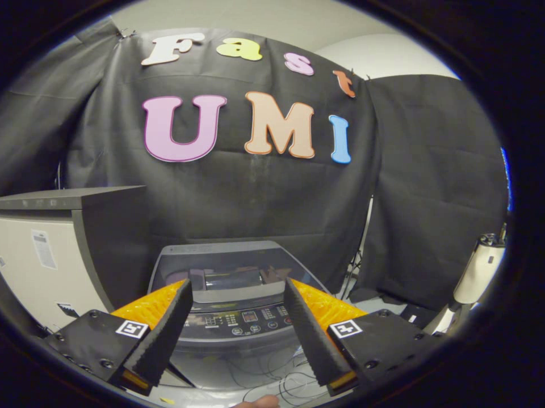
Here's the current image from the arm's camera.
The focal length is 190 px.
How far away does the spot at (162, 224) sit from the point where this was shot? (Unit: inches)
18.9 in, roughly.
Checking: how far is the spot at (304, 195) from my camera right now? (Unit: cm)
About 64.8 cm.
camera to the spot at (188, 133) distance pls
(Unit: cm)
That's 46.2 cm.
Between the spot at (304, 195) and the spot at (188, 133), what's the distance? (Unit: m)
I'd say 0.445 m.
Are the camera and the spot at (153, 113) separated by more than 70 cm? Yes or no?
No.
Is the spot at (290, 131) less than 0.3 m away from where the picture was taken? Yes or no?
No.
